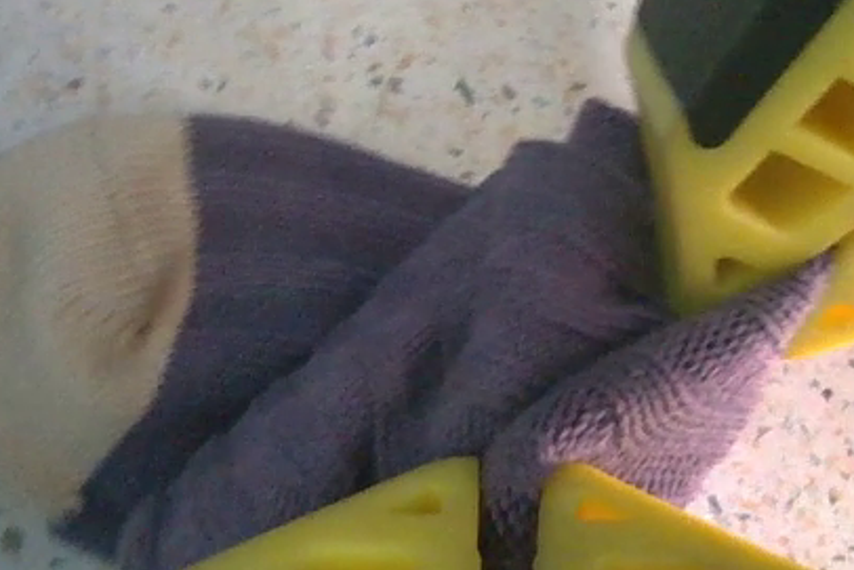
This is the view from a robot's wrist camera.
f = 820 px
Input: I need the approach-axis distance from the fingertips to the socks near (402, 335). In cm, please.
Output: About 2.6 cm
